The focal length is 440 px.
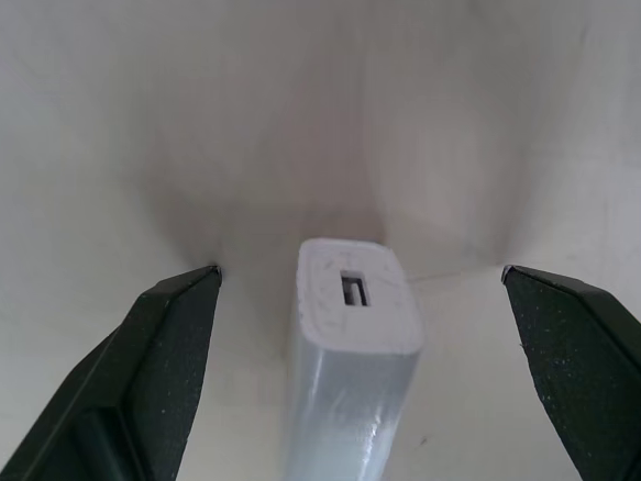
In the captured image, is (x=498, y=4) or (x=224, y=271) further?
(x=224, y=271)

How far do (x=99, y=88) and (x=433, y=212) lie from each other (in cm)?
7.2

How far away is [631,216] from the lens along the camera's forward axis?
0.102m

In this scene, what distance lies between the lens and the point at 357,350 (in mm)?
76

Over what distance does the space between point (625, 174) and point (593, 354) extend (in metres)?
0.048

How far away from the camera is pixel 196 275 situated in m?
0.085

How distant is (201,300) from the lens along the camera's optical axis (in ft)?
0.279

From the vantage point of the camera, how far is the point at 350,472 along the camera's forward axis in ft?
0.278

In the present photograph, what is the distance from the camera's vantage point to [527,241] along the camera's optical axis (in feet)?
0.336

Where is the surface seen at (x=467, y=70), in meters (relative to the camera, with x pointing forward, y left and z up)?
(0.082, -0.028, 0.032)

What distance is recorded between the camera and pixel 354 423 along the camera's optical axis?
3.20 inches

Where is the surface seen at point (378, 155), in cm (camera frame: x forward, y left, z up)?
(9.0, -1.2, 1.8)

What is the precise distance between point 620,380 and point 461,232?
45 millimetres

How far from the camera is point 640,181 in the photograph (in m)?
0.097

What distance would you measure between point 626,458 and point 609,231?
0.058 meters

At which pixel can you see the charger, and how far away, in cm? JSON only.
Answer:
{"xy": [353, 369], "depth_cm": 7.8}
